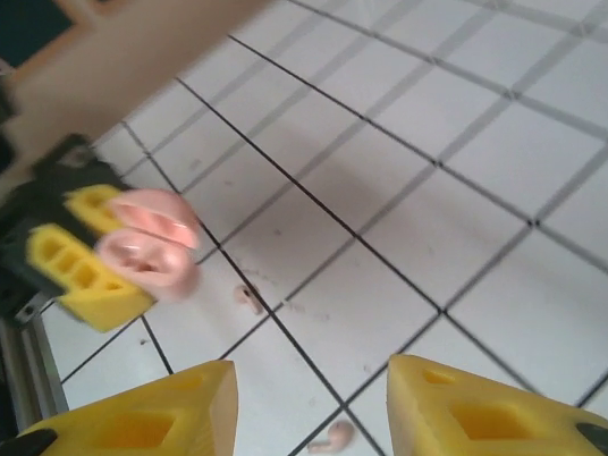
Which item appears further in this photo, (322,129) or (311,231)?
(322,129)

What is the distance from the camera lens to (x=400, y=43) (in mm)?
510

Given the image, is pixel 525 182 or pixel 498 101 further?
pixel 498 101

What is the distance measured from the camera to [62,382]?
1.404ft

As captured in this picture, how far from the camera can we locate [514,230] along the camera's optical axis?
350 mm

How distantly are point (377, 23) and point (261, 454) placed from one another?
48.7 cm

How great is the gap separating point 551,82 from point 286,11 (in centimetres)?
38.2

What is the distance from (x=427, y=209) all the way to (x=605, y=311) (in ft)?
0.485

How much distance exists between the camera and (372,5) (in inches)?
22.39

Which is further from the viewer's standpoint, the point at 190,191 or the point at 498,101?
the point at 190,191

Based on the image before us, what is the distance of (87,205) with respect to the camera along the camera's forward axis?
0.221 meters

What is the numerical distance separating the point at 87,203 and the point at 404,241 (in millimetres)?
249

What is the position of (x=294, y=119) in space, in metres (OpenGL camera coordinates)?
(-0.011, 0.123, -0.507)

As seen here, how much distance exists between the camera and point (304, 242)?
0.414 meters

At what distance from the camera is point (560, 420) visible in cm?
6.4

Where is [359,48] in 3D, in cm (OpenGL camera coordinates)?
(6.6, 21.7, -53.4)

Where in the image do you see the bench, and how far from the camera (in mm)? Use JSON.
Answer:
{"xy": [528, 166], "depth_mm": 375}

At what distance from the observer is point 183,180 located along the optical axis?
1.701 feet
